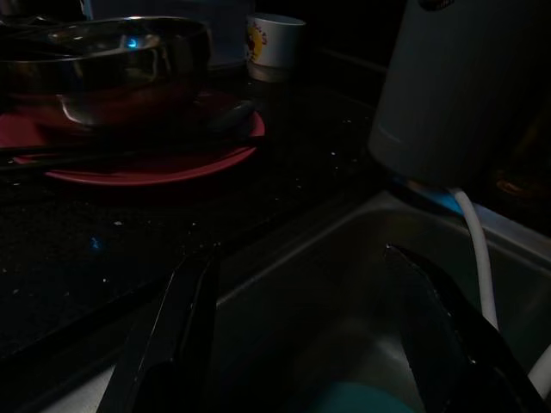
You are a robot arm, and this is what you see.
Given pixel (232,302) and pixel (83,309), return the one farther from the camera.
pixel (232,302)
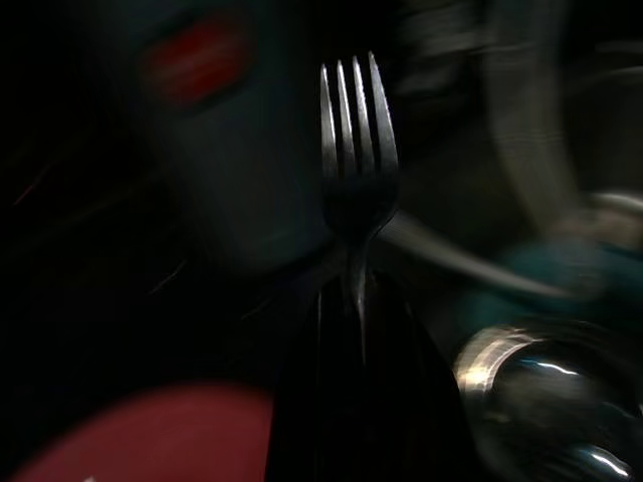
Given pixel (243,79) and pixel (298,227), return the one farther from the camera.
pixel (298,227)
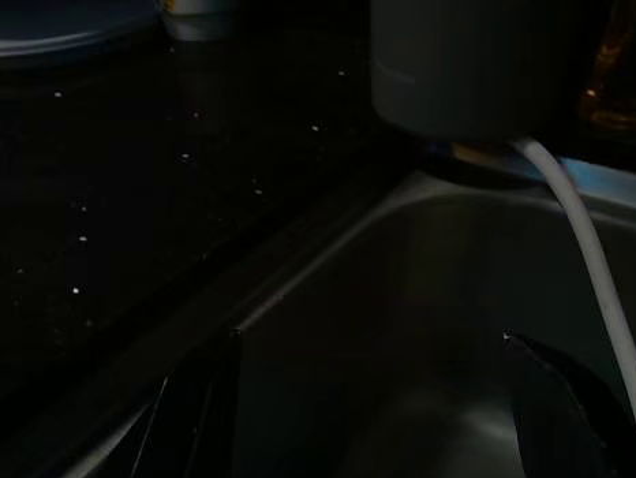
Given pixel (86,221) and pixel (302,41), return the one farther from the camera.
pixel (302,41)
